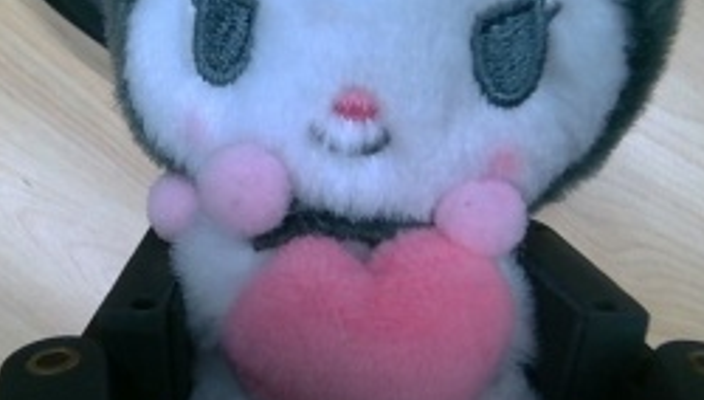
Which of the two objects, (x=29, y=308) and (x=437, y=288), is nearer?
(x=437, y=288)

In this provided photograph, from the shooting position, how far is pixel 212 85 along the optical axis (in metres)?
0.075

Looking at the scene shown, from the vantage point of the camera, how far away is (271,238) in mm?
78

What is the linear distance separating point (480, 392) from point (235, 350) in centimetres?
3.1

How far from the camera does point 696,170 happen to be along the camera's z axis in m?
0.303

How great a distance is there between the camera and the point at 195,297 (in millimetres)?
82

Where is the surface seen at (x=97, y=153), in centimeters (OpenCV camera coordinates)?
(-12.5, -2.3, 29.0)

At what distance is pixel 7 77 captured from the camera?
287mm

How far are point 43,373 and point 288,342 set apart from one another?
2.8 centimetres

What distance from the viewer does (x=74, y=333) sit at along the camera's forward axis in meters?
0.293

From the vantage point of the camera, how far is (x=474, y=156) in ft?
0.252

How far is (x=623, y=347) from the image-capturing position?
0.247 feet

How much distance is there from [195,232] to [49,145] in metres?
0.243

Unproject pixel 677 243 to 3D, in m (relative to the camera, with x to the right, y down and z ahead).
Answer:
(0.153, 0.021, 0.303)

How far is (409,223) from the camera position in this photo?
3.11 inches

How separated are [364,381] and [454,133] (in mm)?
31

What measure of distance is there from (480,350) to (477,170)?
22mm

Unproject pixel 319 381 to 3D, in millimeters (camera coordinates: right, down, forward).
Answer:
(-4, 22, 72)

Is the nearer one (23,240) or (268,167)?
(268,167)

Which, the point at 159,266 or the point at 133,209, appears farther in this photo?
the point at 133,209

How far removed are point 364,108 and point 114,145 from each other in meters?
0.247
